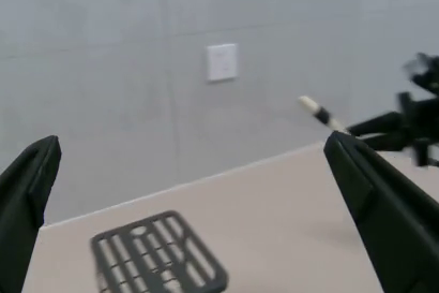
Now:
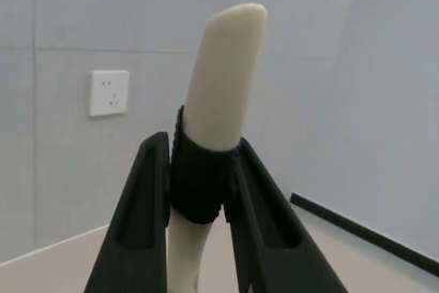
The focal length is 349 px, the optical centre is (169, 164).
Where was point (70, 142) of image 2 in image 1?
[197, 101]
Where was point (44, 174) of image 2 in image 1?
[181, 125]
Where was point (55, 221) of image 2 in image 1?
[191, 163]
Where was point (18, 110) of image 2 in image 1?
[161, 79]
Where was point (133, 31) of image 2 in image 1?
[235, 12]
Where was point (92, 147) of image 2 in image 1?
[214, 105]
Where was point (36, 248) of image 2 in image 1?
[180, 183]
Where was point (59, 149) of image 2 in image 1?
[190, 107]
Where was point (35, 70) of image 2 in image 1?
[169, 51]
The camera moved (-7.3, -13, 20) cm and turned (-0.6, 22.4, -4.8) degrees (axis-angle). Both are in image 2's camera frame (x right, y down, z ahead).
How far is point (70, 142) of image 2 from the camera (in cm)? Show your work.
Same point in image 1: (197, 101)
Lens distortion: small
Corrected for the turn = (197, 101) rotated by (0.6, -22.4, 4.8) degrees = (63, 91)
Disparity in y = 91 - 142 = -51 px
Pixels from centre = 91 - 164 = -73 px
Depth = (focal length * move down - pixels from centre * move ahead) / disparity = (349 * (-13) - (-73) * 20) / (-51) = (-4537 - (-1460)) / (-51) = -3077 / (-51) = 60.3 cm
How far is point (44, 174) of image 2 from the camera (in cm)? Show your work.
Same point in image 1: (181, 125)
Lens distortion: small
Corrected for the turn = (181, 125) rotated by (0.6, -22.4, 4.8) degrees = (43, 114)
Disparity in y = 114 - 174 = -60 px
Pixels from centre = 114 - 164 = -50 px
Depth = (focal length * move down - pixels from centre * move ahead) / disparity = (349 * (-13) - (-50) * 20) / (-60) = (-4537 - (-1000)) / (-60) = -3537 / (-60) = 59.0 cm
